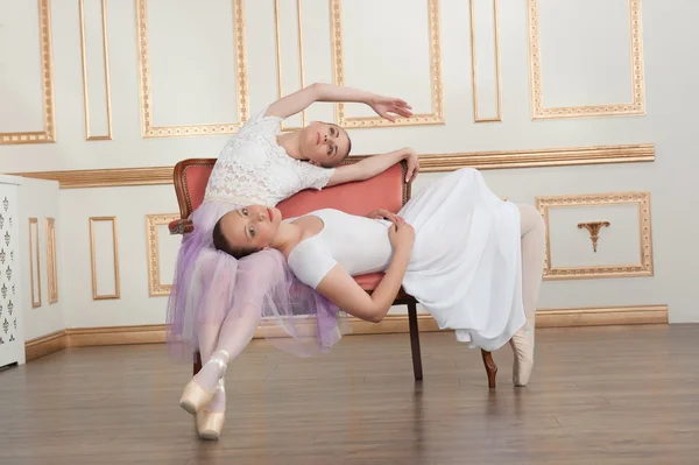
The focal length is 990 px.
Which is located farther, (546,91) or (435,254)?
(546,91)

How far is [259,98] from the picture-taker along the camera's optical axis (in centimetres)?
520

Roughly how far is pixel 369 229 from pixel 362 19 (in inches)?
91.7

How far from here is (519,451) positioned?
7.35 ft

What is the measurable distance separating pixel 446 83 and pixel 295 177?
1.92 meters

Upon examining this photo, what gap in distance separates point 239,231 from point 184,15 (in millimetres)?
2696

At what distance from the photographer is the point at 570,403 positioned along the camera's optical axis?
2.82m

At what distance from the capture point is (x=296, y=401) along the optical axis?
3135 millimetres

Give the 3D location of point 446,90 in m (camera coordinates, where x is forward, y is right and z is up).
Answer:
(5.13, 0.51, 0.74)

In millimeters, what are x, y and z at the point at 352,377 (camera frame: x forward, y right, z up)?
(3639, 11, -533)

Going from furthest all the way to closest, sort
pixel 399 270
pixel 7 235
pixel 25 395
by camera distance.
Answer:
pixel 7 235 → pixel 25 395 → pixel 399 270

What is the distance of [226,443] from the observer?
253 cm

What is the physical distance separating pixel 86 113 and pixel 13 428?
105 inches

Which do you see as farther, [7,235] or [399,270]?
[7,235]

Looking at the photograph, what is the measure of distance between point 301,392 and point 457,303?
0.63 m

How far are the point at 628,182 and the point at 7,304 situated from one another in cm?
309

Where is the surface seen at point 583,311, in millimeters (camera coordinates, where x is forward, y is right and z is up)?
(5086, 1205, -409)

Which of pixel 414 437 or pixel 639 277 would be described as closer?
pixel 414 437

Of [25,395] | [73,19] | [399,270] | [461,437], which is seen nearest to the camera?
[461,437]

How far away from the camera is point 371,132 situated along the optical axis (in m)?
5.16

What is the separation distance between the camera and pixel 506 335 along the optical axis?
314 cm

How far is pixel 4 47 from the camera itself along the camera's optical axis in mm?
5242

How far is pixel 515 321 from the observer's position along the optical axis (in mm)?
3145
